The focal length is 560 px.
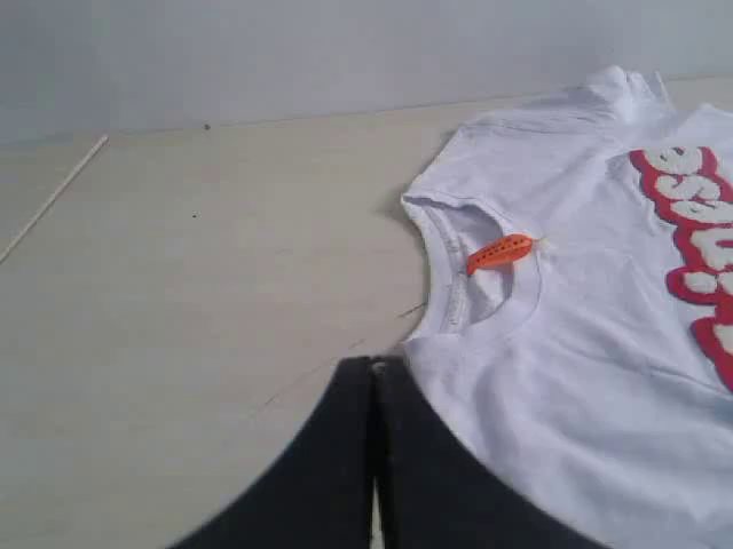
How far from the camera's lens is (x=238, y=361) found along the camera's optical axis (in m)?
0.368

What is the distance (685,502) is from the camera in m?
0.262

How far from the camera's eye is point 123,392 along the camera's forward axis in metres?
0.359

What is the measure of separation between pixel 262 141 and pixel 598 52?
1.277 feet

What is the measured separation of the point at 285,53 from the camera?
636mm

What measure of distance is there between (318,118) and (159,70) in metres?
0.187

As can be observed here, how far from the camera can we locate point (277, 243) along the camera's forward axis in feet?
1.547

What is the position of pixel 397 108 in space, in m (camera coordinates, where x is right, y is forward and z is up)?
(0.040, 0.674, 0.169)

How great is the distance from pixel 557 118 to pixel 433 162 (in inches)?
5.90

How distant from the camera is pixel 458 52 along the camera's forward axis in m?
0.635

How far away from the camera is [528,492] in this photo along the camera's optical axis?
274 millimetres

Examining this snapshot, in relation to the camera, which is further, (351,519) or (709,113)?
(709,113)

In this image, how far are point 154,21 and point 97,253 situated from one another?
0.280 meters

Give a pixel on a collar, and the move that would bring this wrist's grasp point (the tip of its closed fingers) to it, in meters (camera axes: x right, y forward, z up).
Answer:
(481, 286), offset (0.079, 0.271, 0.006)

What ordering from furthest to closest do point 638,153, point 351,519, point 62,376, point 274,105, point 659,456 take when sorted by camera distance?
point 274,105 → point 638,153 → point 62,376 → point 659,456 → point 351,519

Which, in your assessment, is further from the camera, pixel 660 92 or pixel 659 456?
pixel 660 92

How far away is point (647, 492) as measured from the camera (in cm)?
26.8

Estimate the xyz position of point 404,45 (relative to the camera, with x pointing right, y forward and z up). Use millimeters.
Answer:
(45, 631, 227)
